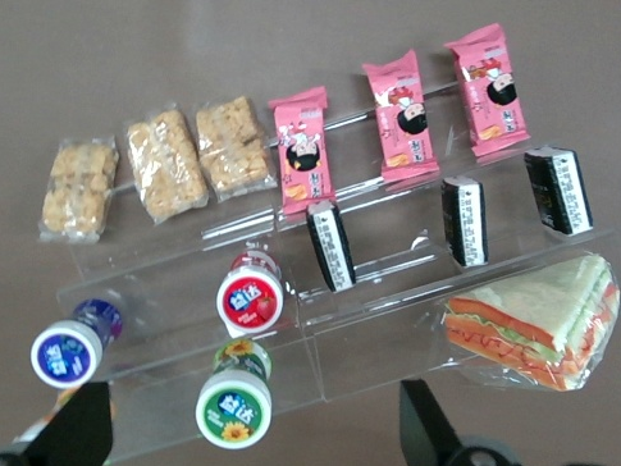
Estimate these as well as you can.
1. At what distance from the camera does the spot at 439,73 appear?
21.5 inches.
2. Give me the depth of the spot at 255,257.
18.0 inches.
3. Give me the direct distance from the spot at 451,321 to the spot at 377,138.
8.9 inches.
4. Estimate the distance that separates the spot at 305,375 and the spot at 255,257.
7.7 inches.
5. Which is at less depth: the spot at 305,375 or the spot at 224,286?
The spot at 224,286.
